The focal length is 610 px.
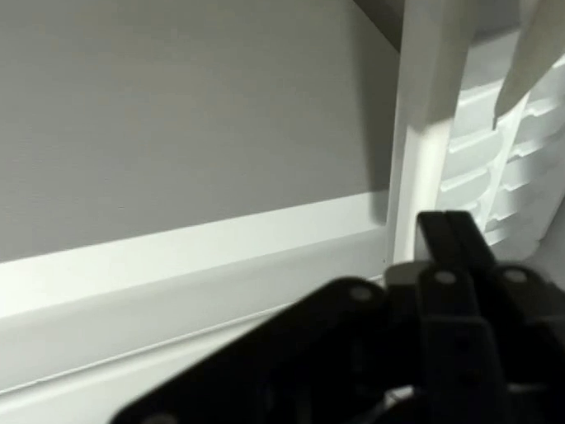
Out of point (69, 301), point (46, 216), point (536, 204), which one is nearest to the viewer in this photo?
point (536, 204)

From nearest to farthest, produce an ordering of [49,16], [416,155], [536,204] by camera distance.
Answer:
[416,155]
[536,204]
[49,16]

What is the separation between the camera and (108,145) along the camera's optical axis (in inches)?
19.57

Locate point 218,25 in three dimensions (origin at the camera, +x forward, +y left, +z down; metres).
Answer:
(0.656, 0.068, -0.201)

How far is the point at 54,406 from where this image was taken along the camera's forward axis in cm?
46.2

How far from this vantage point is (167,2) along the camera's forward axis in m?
0.66

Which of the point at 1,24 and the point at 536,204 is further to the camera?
the point at 1,24

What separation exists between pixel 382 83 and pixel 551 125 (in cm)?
36.9

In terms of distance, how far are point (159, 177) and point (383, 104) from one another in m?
0.28

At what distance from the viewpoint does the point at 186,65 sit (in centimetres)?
59.3

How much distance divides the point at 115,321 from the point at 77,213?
0.314ft

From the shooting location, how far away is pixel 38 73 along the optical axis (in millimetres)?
530

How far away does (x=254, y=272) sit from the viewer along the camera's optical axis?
1.806 ft

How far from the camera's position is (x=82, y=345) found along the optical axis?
0.47 meters

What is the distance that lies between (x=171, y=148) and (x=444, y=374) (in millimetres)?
447

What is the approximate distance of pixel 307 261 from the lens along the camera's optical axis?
0.57 m

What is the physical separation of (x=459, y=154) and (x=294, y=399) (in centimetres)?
22.1

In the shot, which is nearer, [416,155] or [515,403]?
[515,403]

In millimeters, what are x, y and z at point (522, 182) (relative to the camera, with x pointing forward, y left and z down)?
(359, -147, -18)

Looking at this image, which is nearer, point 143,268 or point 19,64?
point 143,268

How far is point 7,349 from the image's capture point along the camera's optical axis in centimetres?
45.5

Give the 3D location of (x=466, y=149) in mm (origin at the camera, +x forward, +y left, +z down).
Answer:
(296, -93, -31)

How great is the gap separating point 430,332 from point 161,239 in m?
0.38
